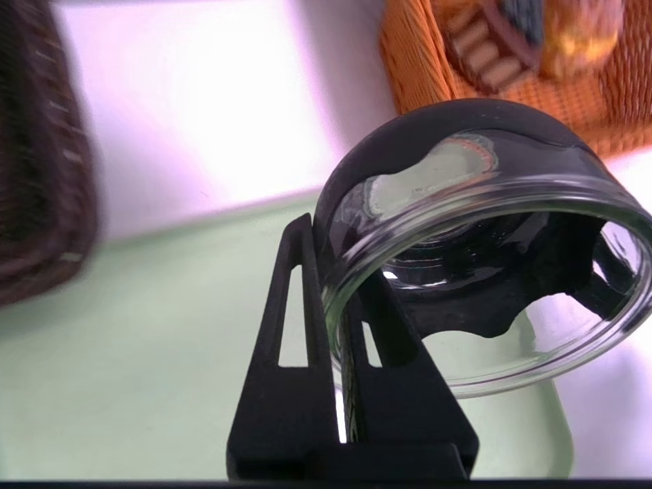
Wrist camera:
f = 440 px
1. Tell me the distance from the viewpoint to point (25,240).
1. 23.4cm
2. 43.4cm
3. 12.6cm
1
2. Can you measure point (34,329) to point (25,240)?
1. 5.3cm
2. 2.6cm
1
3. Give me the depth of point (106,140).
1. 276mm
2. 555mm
1
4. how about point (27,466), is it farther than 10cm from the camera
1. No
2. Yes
2
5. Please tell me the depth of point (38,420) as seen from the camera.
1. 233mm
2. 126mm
1
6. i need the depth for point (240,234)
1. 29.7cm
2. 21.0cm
1
